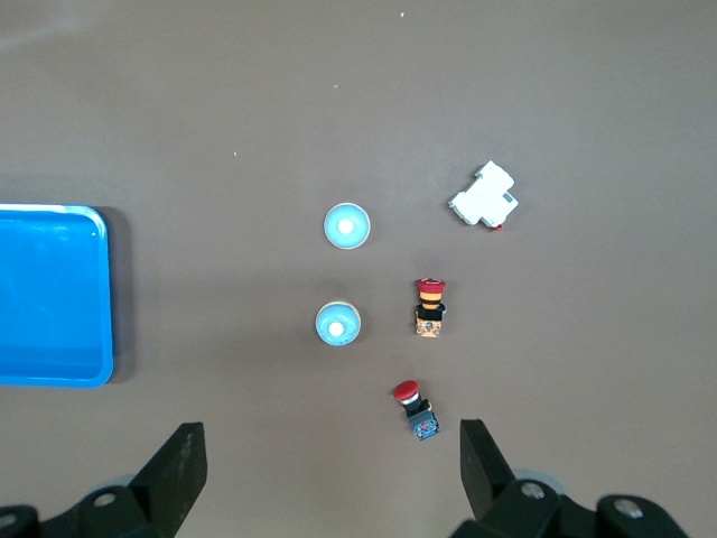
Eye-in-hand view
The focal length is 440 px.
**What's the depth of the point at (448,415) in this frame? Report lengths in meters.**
0.638 meters

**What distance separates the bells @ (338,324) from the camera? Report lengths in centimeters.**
59.1 centimeters

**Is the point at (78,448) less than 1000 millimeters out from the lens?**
yes

